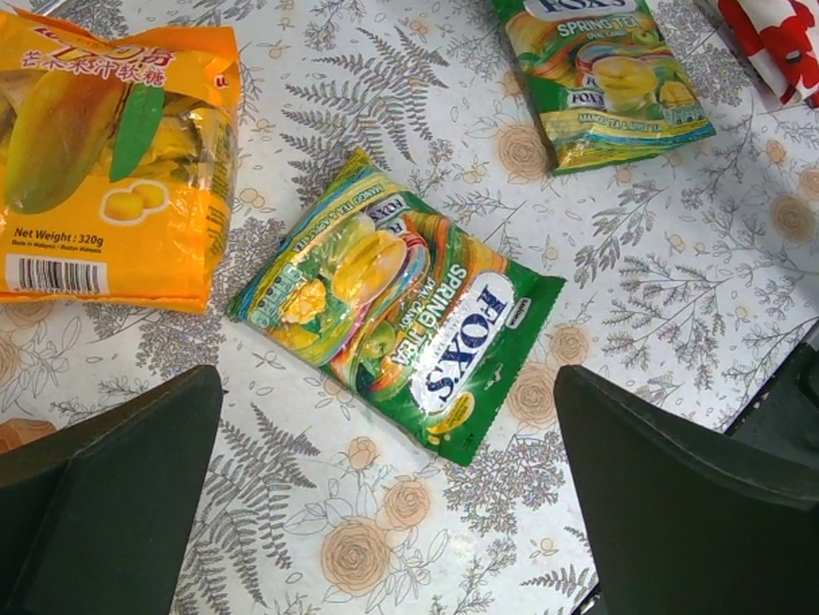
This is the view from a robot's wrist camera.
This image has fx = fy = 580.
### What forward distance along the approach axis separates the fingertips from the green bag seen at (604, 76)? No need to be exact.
0.30 m.

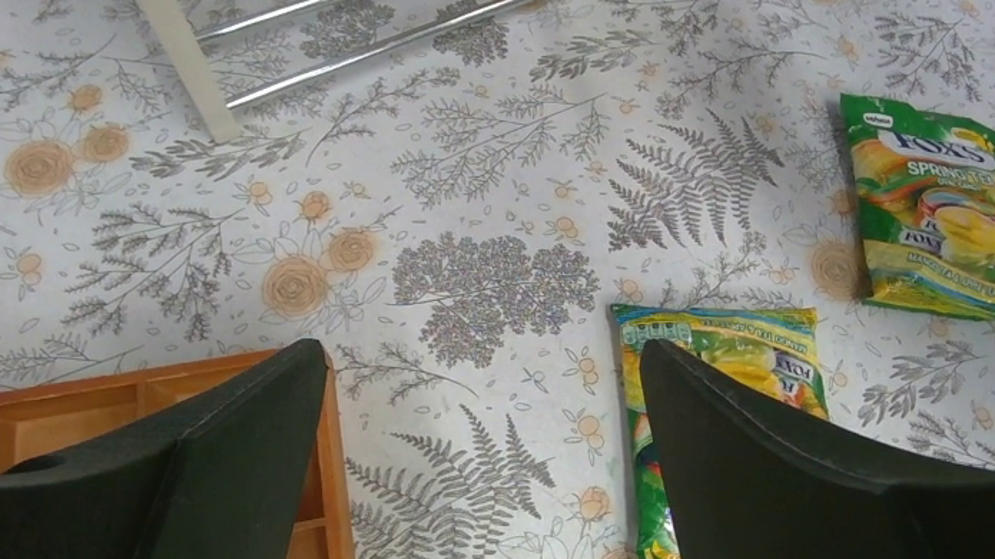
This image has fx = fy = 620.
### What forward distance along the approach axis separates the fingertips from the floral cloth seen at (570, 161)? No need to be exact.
0.25 m.

